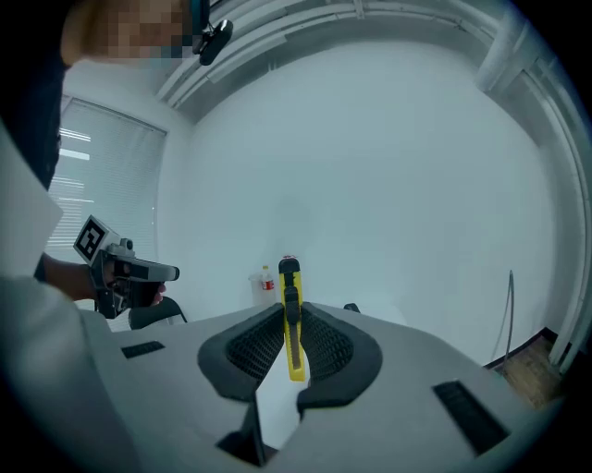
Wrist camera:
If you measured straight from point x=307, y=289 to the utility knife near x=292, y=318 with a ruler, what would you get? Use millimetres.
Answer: 685mm
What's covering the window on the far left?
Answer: Horizontal blinds
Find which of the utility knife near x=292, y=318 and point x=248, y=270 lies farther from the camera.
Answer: Point x=248, y=270
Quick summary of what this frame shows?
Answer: A wide-angle view from a gripper holding a yellow and black tool in a white-walled room, with another handheld gripper off to the left.
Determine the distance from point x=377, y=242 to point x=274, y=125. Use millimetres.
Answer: 966mm
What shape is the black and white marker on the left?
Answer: It's a square.
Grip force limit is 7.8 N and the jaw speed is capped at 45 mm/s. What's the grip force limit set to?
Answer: 7.8 N
